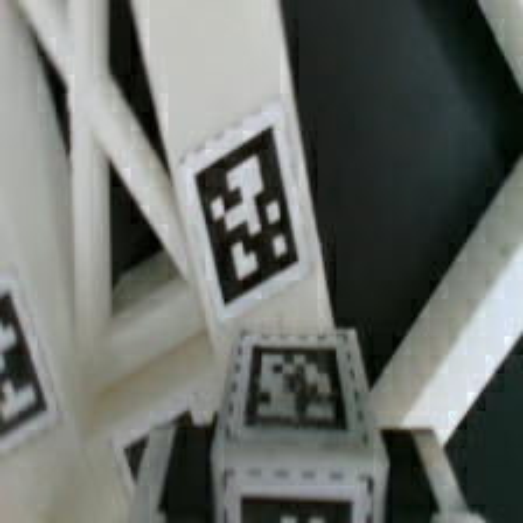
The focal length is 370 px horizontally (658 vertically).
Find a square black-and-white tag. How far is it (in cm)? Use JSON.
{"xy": [241, 183], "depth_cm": 8.6}
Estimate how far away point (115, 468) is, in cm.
10.1
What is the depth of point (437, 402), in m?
0.176
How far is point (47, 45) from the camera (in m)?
0.091
